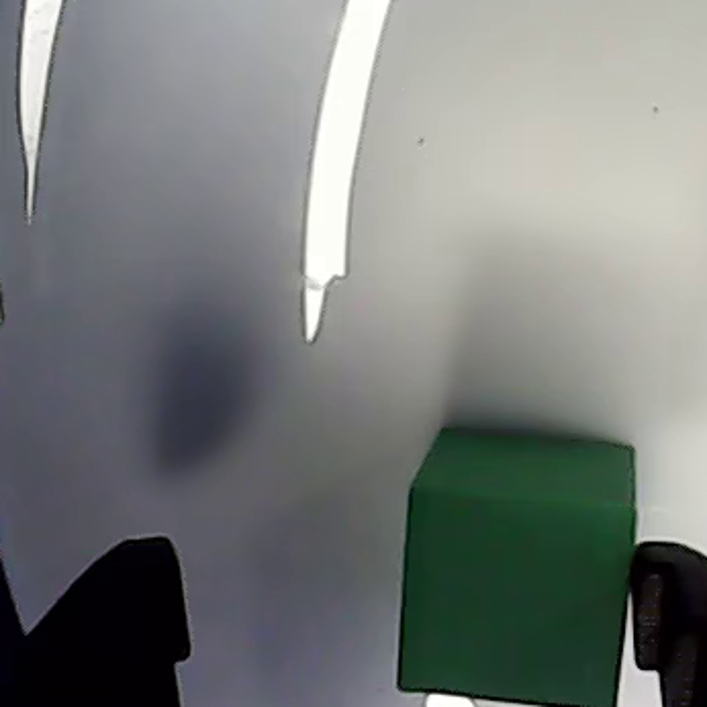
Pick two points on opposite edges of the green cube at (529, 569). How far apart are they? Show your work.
Actual span ≈ 1.9 cm
Endpoints: (405, 556), (625, 579)
Span in the image = sqrt((625 - 405)^2 + (579 - 556)^2) = 221 px
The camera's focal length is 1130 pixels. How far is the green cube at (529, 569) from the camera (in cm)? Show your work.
Depth = focal length * actual span / span in the image = 1130 * 1.9 / 221 = 9.7 cm
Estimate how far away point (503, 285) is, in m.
0.111
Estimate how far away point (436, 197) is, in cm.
10.9
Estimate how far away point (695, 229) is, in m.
0.108
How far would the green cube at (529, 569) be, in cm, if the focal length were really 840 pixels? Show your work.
Depth = focal length * actual span / span in the image = 840 * 1.9 / 221 = 7.2 cm
